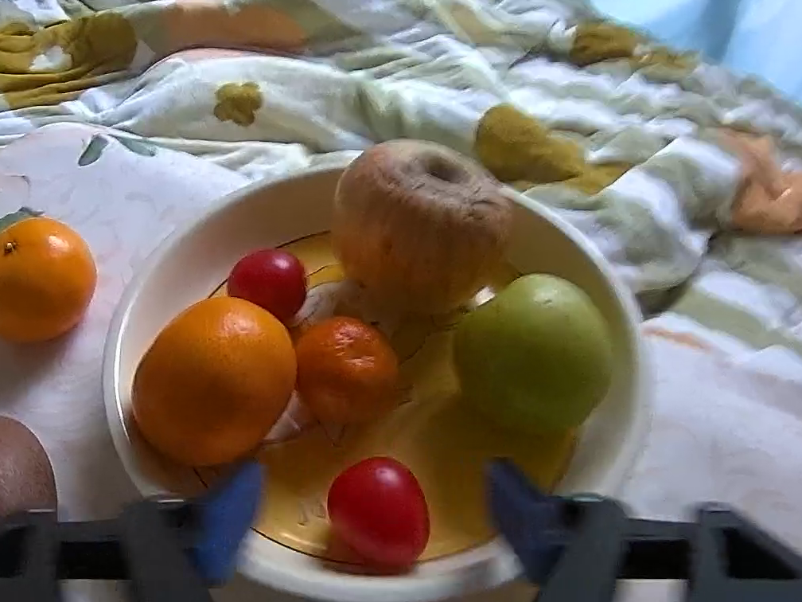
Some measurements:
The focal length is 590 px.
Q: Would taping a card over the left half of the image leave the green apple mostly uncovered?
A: Yes
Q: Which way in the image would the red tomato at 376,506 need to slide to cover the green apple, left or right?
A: Right
